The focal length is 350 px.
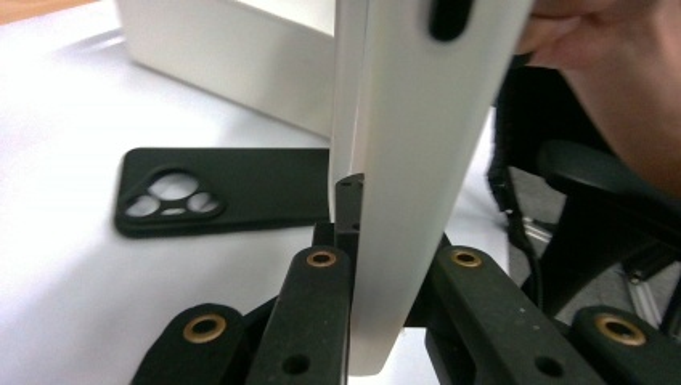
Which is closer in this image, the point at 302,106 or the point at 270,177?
the point at 270,177

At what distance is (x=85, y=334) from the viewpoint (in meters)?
0.167

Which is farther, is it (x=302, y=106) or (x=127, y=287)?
(x=302, y=106)

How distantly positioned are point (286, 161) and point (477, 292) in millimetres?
227

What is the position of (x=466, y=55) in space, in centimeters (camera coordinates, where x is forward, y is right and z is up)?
(4.0, 1.4, 1.6)

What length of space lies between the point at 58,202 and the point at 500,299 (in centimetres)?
25.2

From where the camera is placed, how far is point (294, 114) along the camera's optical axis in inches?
12.40

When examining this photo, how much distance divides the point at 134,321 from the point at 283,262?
0.086 m

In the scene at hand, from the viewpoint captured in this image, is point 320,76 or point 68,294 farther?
point 320,76

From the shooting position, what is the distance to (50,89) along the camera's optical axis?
0.283 meters

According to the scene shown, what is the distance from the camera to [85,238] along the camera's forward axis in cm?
20.1

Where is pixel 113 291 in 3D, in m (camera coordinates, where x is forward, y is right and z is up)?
(0.184, -0.121, -0.052)

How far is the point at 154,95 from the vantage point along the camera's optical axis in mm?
310

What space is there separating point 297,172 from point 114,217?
0.406ft

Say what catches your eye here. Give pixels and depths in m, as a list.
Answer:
- case (410, 161): 0.050 m

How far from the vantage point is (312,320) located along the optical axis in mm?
58

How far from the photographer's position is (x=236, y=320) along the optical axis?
0.060 m

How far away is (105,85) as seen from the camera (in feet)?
0.992
